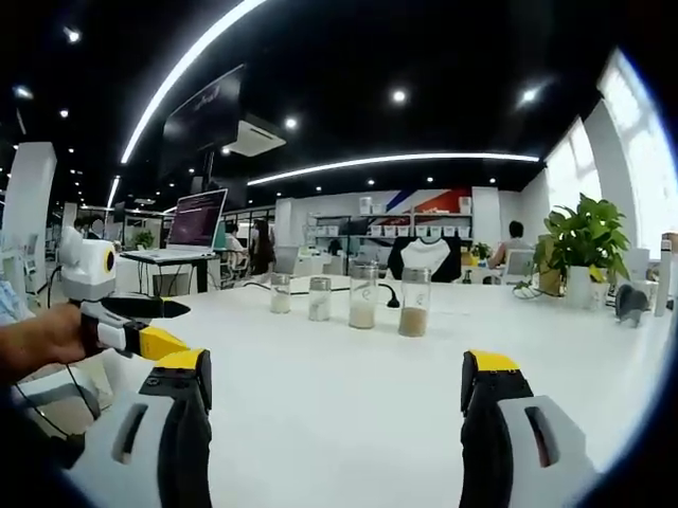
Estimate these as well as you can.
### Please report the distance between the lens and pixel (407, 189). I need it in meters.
5.235 meters

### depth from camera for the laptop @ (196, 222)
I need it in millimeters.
736 millimeters

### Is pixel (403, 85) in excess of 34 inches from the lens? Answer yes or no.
Yes

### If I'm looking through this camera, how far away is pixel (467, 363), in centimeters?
8.8 centimeters

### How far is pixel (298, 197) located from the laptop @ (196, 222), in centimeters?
552.6 centimeters

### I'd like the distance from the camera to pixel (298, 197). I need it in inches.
237.7 inches

